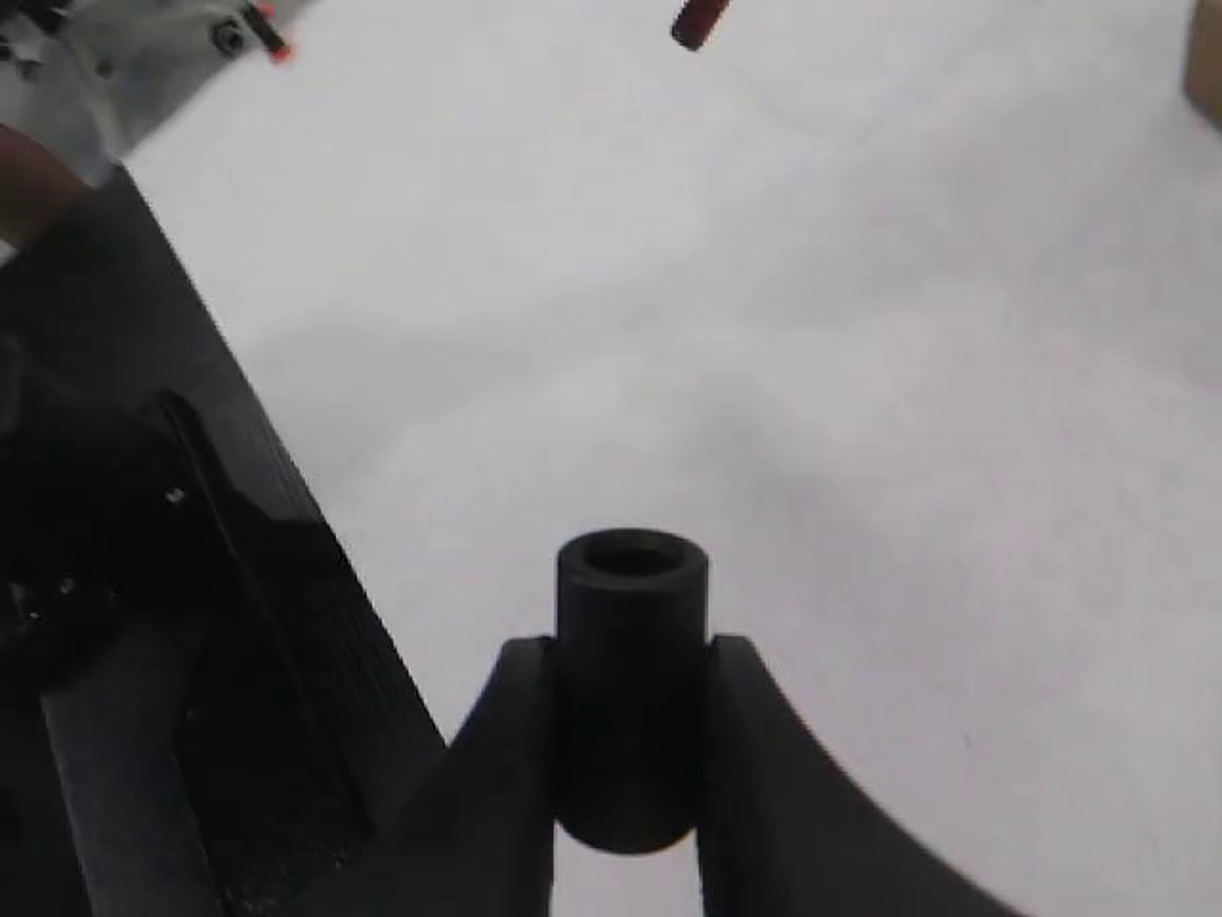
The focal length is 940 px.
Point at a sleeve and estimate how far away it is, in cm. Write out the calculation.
Location: (634, 688)
Edges: (632, 528), (632, 854)
Span in the image = 854 - 528 = 326 px
Physical span ≈ 3.8 cm
Distance from the camera = focal length · physical span / span in the image = 940 · 3.8 / 326 = 11.0 cm
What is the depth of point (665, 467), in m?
0.411
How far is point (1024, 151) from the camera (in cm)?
41.7
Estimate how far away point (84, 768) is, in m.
0.447
